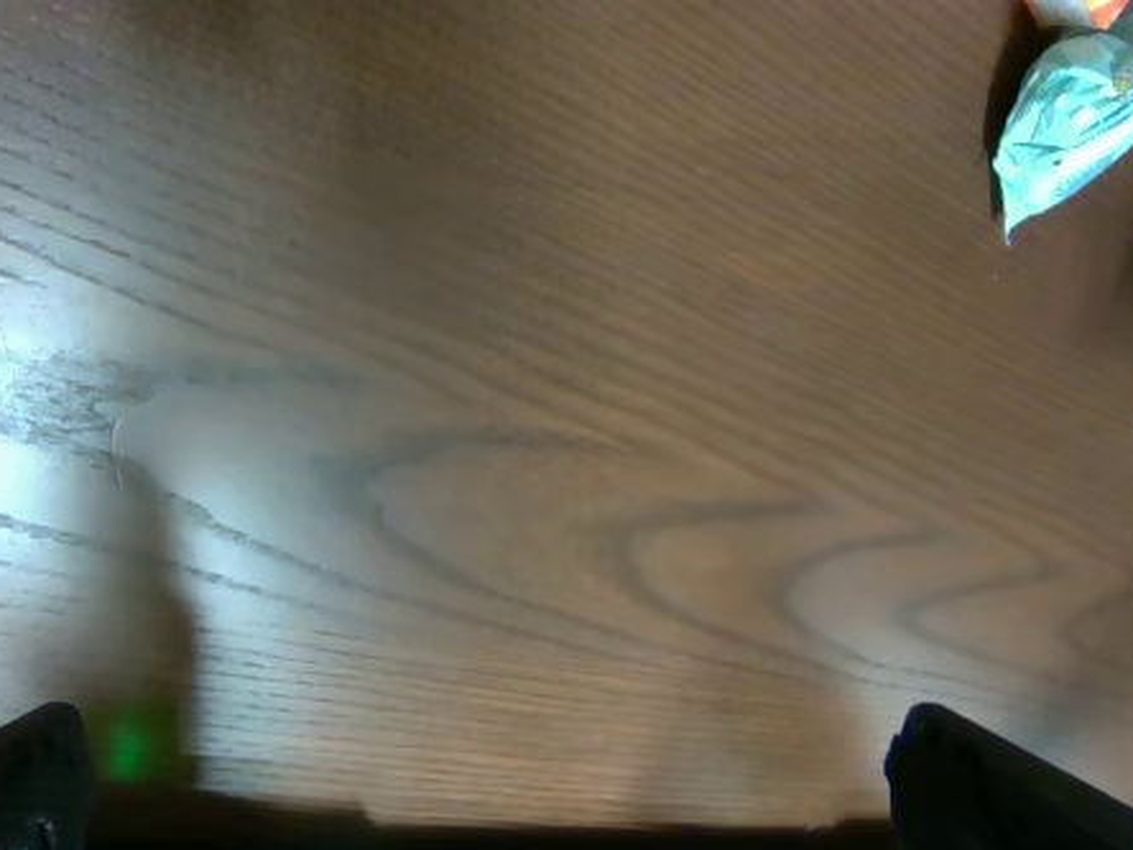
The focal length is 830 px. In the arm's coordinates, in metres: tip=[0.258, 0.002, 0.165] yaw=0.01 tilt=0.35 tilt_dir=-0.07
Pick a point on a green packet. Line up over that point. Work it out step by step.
Green packet: pixel (1116, 77)
Going straight down, the gripper lands at: (271, 306)
Offset right in the image ≈ 0.275 m
Offset up in the image ≈ 0.063 m
Image right, in the arm's axes = (cos(yaw), sin(yaw)) = (cos(0.01), sin(0.01)) = (1.000, 0.010)
Image up, in the arm's axes = (-sin(yaw), cos(yaw)) = (-0.010, 1.000)
Move = offset right · image right + offset up · image up = 0.275 · (1.000, 0.010) + 0.063 · (-0.010, 1.000) = (0.274, 0.066) m
Goal = tip + move = (0.258, 0.002) + (0.274, 0.066) = (0.532, 0.068) m
Length of the move = √(0.274² + 0.066²) = 0.282 m
Lined up before moving (within 0.02 m)? 0.282 ≥ 0.02, so no
